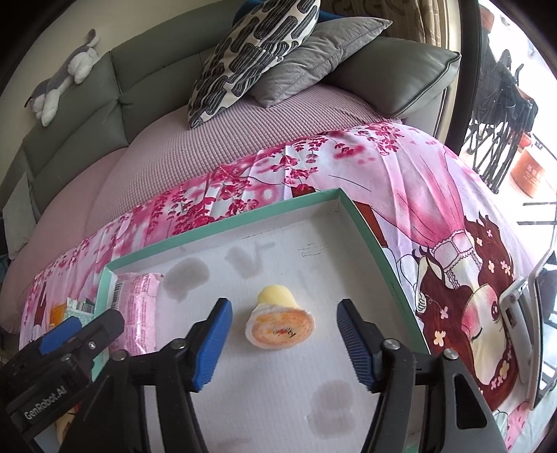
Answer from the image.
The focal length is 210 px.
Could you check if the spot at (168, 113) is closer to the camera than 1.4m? yes
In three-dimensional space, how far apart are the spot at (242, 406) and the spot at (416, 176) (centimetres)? About 30.7cm apart.
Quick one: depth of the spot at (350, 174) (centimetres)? 24.6cm or so.
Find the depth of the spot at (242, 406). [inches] About 5.1in.
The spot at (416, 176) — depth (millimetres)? The depth is 224mm.
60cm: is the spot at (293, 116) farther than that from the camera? no
